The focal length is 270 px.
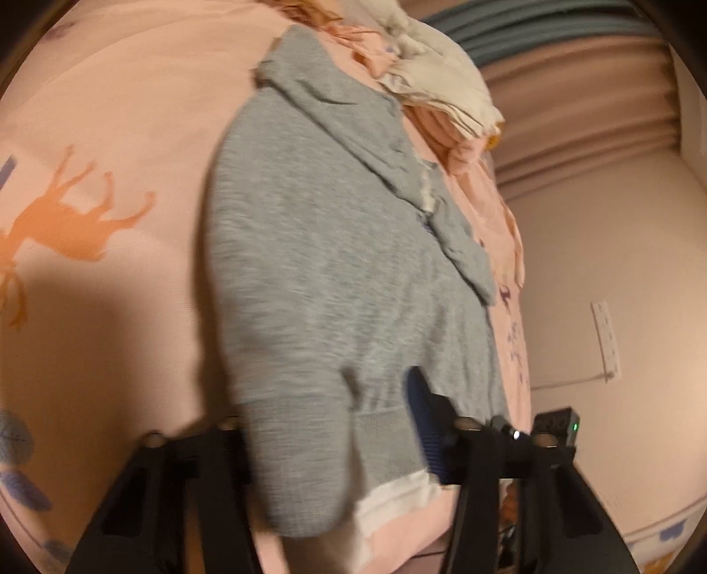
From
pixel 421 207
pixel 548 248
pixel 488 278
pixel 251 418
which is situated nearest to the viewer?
pixel 251 418

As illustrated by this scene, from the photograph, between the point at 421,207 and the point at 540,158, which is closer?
the point at 421,207

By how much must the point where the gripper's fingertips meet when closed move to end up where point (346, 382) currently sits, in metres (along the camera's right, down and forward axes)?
(-0.003, 0.006, 0.004)

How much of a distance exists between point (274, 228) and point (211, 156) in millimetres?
54

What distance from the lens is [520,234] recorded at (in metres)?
1.400

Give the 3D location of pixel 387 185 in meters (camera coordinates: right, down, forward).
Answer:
(0.035, -0.118, 0.254)

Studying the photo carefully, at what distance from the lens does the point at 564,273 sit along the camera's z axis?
1137 mm

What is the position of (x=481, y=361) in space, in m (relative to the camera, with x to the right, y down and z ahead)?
(0.175, 0.080, 0.337)

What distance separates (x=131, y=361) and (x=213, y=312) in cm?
3.9

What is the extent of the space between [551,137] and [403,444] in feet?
5.826

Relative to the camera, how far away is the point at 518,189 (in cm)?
143.0

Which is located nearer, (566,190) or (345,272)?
(345,272)

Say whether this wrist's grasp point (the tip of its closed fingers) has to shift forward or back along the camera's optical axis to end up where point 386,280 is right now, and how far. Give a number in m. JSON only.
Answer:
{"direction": "forward", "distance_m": 0.064}

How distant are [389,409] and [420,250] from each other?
0.553ft

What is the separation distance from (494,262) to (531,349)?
762 millimetres

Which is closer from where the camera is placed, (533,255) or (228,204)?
(228,204)

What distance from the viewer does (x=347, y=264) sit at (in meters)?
0.165

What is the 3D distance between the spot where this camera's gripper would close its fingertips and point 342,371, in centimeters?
0.7

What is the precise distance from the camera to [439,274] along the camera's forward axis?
11.04 inches

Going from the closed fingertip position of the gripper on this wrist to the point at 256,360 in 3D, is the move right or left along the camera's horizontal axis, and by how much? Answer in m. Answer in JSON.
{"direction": "left", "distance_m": 0.033}

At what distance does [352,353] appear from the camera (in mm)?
145

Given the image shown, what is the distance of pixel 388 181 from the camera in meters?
0.251

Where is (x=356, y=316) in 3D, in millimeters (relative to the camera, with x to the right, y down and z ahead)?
(2, 8, 157)

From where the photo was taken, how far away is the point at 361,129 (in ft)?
0.830

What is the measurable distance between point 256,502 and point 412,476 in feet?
0.329

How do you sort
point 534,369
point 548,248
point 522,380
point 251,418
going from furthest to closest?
1. point 548,248
2. point 534,369
3. point 522,380
4. point 251,418

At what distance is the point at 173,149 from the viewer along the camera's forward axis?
0.308ft
